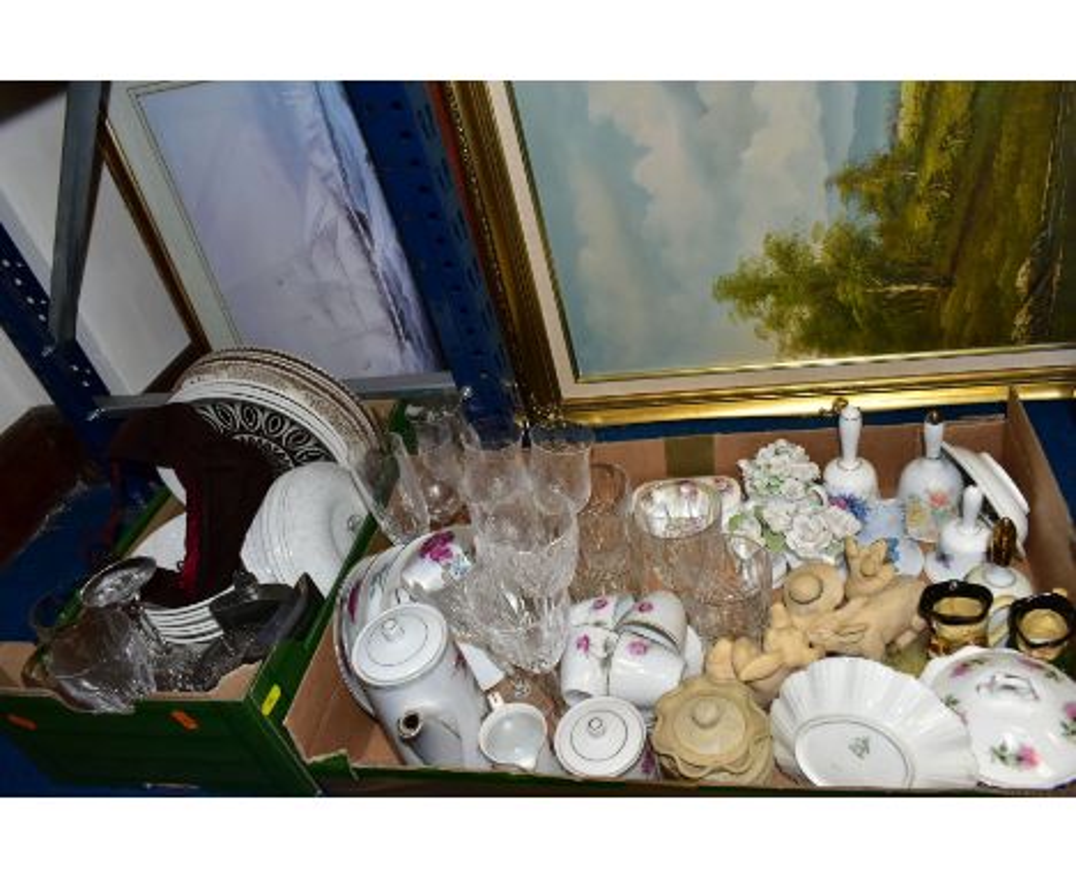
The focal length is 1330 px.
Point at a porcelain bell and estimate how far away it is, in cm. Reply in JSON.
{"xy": [930, 486], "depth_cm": 137.5}
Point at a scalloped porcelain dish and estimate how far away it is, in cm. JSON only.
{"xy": [867, 729], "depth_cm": 112.7}
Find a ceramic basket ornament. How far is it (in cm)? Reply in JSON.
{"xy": [789, 506], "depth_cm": 138.4}
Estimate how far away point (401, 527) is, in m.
1.41
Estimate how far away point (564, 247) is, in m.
1.57
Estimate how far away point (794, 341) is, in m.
1.61
